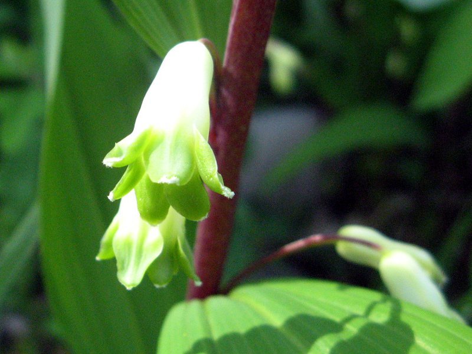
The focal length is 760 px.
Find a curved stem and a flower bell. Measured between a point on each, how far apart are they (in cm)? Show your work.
Curved stem: at (290, 251), depth ≈ 9.9 cm
Flower bell: at (172, 140), depth ≈ 7.1 cm
Gap in the image plane ≈ 1.9 cm
Depth gap = 9.9 − 7.1 = 2.8 cm
Total distance = √(gap in the image plane² + depth gap²) = √(1.9² + 2.8²) = 3.4 cm
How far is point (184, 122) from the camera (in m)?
0.072
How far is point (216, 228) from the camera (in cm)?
9.5
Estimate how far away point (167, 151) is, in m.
0.071
